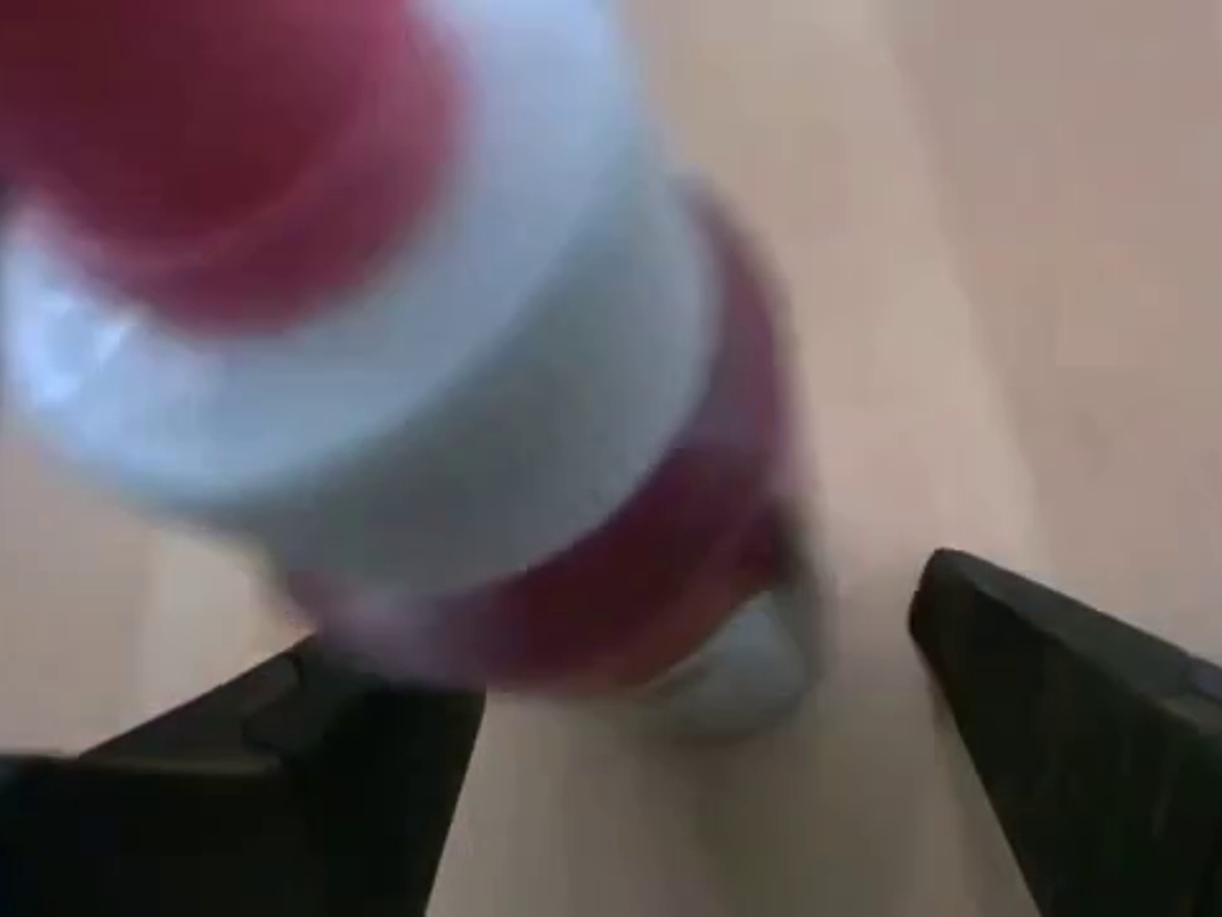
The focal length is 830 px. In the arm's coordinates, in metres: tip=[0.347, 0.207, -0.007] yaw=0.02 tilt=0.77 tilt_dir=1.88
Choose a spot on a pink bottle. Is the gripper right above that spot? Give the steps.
Pink bottle: at (380, 327)
Going straight down, the gripper lands at: (727, 595)
Gap right in the picture: about -0.004 m
Gap up in the picture: about -0.002 m
Picture right, in the arm's axes = (cos(yaw), sin(yaw)) = (cos(0.02), sin(0.02)) = (1.000, 0.020)
Picture up, in the arm's axes = (-sin(yaw), cos(yaw)) = (-0.020, 1.000)
Move = gap right * picture right + gap up * picture up = -0.004 * (1.000, 0.020) + (-0.002) * (-0.020, 1.000) = (-0.004, -0.002) m
Target = tip + move = (0.347, 0.207) + (-0.004, -0.002) = (0.343, 0.205) m
Distance to move = sqrt((-0.004)^2 + (-0.002)^2) = 0.004 m
Lined up (within 0.02 m)? 0.004 < 0.02, so yes
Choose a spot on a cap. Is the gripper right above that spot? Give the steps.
Cap: at (217, 136)
Going straight down, the gripper lands at: (727, 595)
Gap right in the picture: about -0.006 m
Gap up in the picture: about 0.002 m
Picture right, in the arm's axes = (cos(yaw), sin(yaw)) = (cos(0.02), sin(0.02)) = (1.000, 0.020)
Picture up, in the arm's axes = (-sin(yaw), cos(yaw)) = (-0.020, 1.000)
Move = gap right * picture right + gap up * picture up = -0.006 * (1.000, 0.020) + 0.002 * (-0.020, 1.000) = (-0.006, 0.002) m
Target = tip + move = (0.347, 0.207) + (-0.006, 0.002) = (0.341, 0.209) m
Distance to move = sqrt((-0.006)^2 + 0.002^2) = 0.006 m
Lined up (within 0.02 m)? 0.006 < 0.02, so yes
